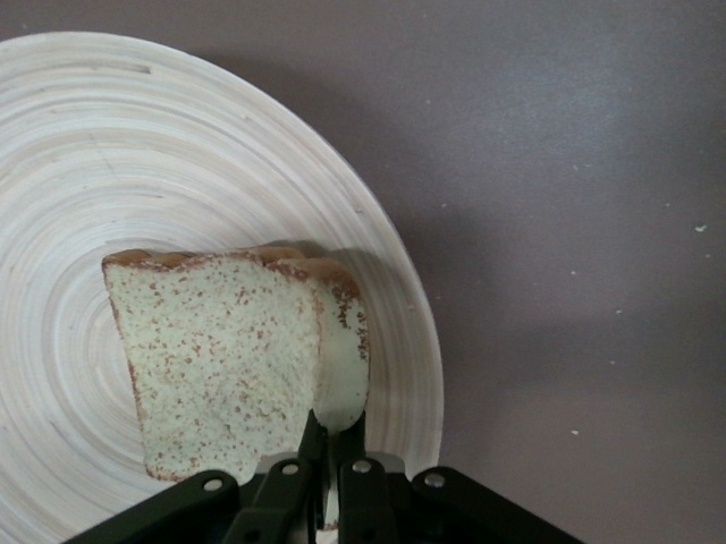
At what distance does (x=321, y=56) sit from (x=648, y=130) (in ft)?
0.48

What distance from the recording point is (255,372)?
17.8 centimetres

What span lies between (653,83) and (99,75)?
231 mm

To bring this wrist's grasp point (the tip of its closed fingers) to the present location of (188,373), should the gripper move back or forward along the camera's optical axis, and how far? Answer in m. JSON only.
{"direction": "forward", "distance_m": 0.026}

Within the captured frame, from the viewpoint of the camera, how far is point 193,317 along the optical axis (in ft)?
0.59

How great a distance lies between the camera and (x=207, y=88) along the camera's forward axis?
173 millimetres

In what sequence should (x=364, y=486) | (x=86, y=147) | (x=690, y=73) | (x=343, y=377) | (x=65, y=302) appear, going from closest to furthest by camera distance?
(x=364, y=486)
(x=343, y=377)
(x=690, y=73)
(x=86, y=147)
(x=65, y=302)

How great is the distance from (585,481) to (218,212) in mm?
223

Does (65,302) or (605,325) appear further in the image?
(65,302)

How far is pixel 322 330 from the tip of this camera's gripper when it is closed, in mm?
50

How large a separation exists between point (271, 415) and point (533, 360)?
12.5 centimetres

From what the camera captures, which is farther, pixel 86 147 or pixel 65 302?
pixel 65 302

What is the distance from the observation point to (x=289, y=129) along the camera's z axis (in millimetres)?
170

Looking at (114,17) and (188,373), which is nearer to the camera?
(188,373)

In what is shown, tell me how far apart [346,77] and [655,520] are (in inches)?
10.35

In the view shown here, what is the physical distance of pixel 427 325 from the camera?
0.18 meters

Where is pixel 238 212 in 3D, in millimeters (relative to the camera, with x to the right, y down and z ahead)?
(-57, -28, 198)

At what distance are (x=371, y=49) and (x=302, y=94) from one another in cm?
3.8

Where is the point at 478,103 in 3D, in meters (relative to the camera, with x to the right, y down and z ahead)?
(0.050, -0.076, 0.195)

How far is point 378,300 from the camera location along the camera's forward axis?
18.2cm

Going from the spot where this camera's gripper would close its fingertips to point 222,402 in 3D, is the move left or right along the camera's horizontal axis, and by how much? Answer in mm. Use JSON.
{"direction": "left", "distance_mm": 51}

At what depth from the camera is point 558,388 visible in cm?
21.2

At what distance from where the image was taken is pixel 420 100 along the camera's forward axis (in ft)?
0.65

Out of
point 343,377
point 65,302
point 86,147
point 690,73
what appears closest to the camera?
point 343,377

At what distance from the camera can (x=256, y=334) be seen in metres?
0.17

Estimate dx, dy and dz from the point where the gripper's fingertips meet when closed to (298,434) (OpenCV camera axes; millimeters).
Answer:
(-16, 5, 12)

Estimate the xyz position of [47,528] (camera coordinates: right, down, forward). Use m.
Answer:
(-0.181, 0.145, 0.248)
